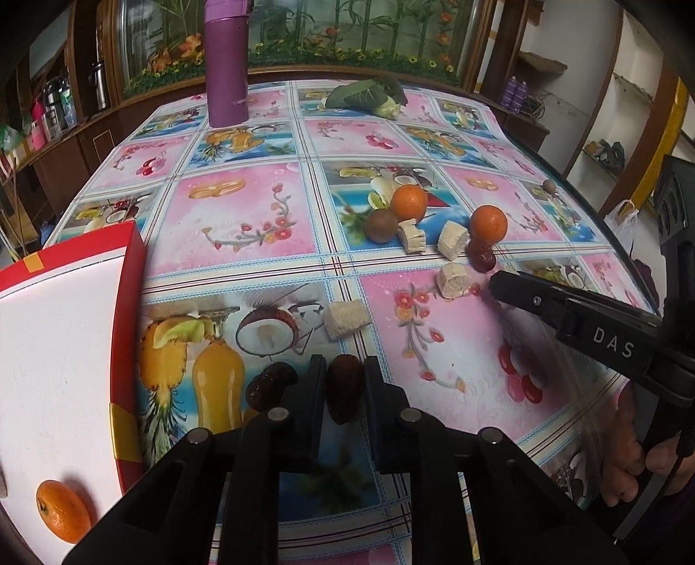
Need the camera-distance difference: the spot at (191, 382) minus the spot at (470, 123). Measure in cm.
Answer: -33.5 cm
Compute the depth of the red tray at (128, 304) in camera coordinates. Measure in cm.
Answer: 11.5 cm
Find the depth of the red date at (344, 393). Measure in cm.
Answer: 11.2 cm
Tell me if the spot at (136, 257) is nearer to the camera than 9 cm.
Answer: no
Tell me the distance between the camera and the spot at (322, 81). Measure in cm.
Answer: 41.9 cm
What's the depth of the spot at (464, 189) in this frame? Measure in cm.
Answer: 25.7 cm
